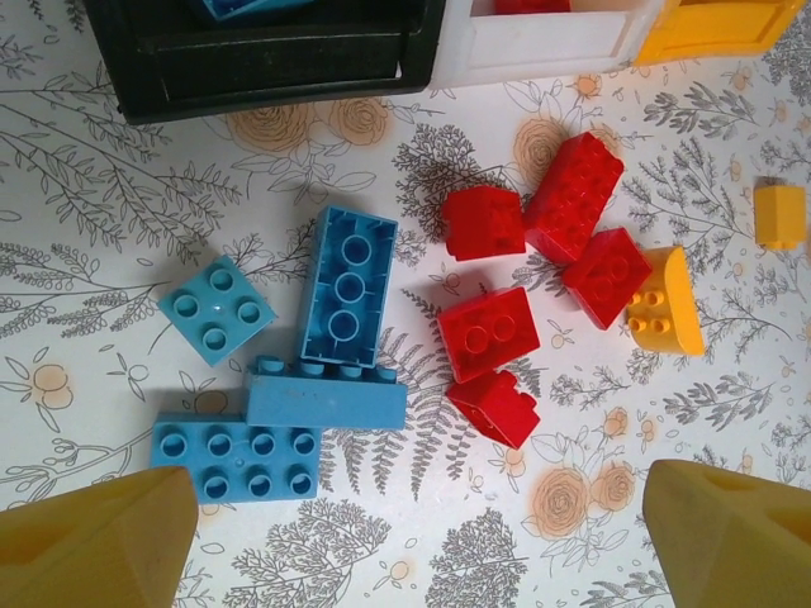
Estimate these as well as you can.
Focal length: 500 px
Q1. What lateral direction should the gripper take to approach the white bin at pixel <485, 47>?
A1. Right.

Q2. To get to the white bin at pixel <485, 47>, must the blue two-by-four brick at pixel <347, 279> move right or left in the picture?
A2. Right.

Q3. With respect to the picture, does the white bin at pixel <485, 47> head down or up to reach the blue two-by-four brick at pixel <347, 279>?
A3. Down.

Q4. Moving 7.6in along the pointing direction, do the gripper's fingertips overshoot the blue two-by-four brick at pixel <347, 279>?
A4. Yep.

